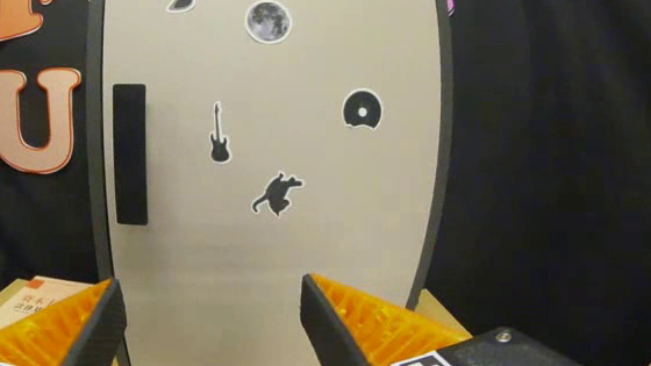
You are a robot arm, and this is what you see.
In this image, the depth of the tall shoe cabinet @ 266,250 is roughly 39.3 cm.
A straight line from the tall shoe cabinet @ 266,250 to the black vertical handle @ 129,153 would be 18.1 cm long.
The distance from the point at 286,330 to the point at 170,77 is 35.6 cm.
Of the point at 286,330 and the black vertical handle @ 129,153, the more distant from the viewpoint is the point at 286,330.
In camera coordinates, the point at 384,123 has a depth of 39.0 cm.
How much farther the point at 78,219 is than the point at 297,200 from the camera: 48.4 cm.
The point at 457,177 lies at roughly 105.7 cm from the camera.
